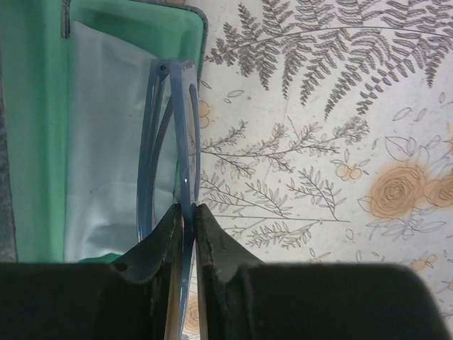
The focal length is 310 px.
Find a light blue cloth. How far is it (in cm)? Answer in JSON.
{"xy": [110, 64], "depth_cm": 16.1}
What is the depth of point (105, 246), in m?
0.193
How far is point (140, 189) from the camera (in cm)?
16.3
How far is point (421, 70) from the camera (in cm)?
18.3
